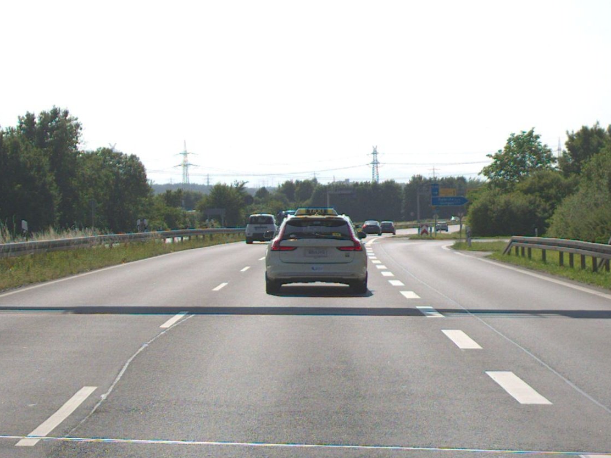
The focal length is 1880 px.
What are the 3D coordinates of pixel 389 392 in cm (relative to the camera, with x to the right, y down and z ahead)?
(71, 137, 1579)

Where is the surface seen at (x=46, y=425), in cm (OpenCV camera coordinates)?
(-184, 139, 1340)

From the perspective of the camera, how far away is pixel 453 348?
68.1 feet

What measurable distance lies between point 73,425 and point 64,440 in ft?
2.94

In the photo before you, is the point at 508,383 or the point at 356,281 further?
the point at 356,281

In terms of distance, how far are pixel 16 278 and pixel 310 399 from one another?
72.6 ft

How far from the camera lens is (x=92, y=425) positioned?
44.1 feet

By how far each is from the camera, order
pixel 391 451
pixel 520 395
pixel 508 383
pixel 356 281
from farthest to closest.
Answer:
pixel 356 281, pixel 508 383, pixel 520 395, pixel 391 451

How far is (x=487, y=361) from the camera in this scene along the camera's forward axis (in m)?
19.0

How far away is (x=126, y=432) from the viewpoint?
13034mm

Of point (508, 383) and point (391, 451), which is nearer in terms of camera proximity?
point (391, 451)

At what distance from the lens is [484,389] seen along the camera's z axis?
16124 mm

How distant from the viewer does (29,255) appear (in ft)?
139

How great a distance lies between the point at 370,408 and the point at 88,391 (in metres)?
2.62

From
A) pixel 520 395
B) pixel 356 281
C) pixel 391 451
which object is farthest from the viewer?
pixel 356 281

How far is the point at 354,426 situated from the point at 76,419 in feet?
6.94

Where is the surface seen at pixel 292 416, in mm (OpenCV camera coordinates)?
(-99, 1388, 14023)

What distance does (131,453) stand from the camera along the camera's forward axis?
1206cm

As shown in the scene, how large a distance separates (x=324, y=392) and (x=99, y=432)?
3.19 metres

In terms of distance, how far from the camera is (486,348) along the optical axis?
2059cm

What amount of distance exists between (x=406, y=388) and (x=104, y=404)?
2.79 metres

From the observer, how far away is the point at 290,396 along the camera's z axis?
15.4m
